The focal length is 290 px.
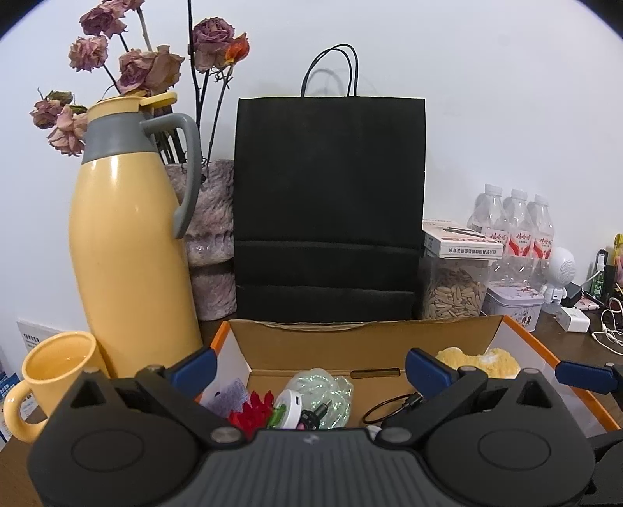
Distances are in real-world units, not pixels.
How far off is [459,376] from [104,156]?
324mm

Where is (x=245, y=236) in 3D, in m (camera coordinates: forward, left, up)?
(0.386, 0.091, 0.061)

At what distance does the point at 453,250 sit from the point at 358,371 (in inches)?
7.15

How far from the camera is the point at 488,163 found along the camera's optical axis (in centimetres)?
42.3

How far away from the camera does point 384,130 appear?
0.323 meters

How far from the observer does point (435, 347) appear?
1.007 ft

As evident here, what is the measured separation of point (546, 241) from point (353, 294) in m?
0.398

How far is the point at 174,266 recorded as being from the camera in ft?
0.913

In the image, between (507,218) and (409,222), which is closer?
(409,222)

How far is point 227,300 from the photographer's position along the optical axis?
43.7 centimetres

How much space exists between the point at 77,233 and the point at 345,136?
331mm

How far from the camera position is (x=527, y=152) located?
0.403 m

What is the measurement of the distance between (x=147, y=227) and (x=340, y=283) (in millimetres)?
257

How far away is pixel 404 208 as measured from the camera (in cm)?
35.1

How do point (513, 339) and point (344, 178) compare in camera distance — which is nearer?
point (513, 339)

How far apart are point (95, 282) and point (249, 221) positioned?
8.50 inches

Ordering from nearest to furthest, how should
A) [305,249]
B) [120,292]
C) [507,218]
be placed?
[120,292] < [305,249] < [507,218]

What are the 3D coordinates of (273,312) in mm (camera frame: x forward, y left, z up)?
(414, 55, -44)

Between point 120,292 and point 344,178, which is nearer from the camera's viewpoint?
point 120,292

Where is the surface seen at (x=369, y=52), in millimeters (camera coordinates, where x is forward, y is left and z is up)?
(370, -98, 388)

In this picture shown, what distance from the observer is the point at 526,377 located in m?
0.075

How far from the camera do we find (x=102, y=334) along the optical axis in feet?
0.798

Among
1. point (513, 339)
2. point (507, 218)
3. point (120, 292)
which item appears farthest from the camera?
point (507, 218)
